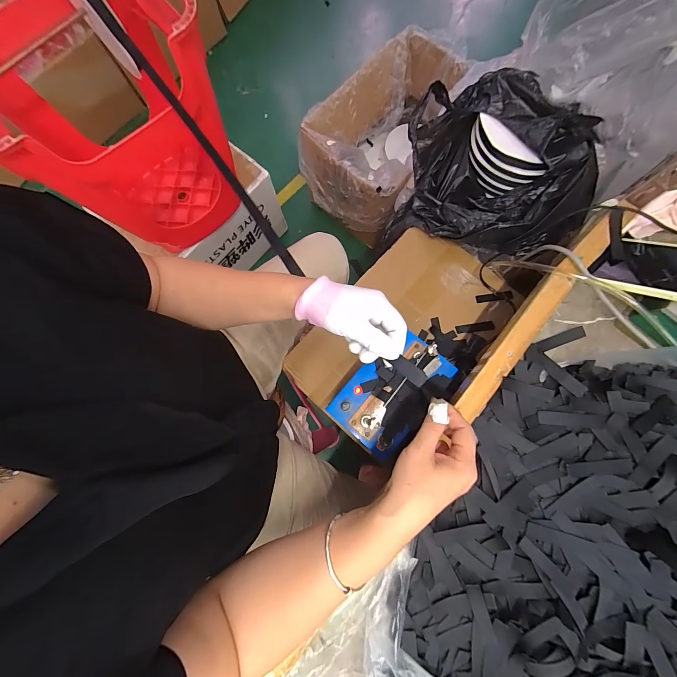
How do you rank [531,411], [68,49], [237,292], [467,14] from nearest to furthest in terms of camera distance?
[237,292] → [531,411] → [68,49] → [467,14]

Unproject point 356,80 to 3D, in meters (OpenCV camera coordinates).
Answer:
(0.053, -0.757, 0.924)

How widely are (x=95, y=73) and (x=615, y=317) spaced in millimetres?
1680

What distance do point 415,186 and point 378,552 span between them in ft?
2.252

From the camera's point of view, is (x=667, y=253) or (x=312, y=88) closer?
(x=667, y=253)

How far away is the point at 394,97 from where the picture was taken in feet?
3.394

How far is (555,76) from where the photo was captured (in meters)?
0.491

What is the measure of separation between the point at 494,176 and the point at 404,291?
0.947 feet

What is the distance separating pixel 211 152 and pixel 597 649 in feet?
2.430

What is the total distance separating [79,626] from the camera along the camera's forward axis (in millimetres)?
161

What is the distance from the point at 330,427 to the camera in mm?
1045

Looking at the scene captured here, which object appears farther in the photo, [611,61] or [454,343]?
[454,343]

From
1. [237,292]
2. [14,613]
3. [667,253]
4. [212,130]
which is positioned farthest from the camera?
[212,130]

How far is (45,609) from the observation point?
0.494 feet

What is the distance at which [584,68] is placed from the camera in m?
0.420

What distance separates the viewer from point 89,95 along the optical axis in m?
1.119

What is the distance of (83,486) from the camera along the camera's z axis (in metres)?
0.176

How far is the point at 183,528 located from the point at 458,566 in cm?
30.1

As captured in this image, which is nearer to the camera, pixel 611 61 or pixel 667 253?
pixel 611 61

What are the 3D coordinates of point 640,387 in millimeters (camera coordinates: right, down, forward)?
(372, 61, 388)

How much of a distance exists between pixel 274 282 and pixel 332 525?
25.2 cm

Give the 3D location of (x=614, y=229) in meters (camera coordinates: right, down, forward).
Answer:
(0.364, -0.144, 0.416)

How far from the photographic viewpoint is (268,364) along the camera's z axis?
558mm
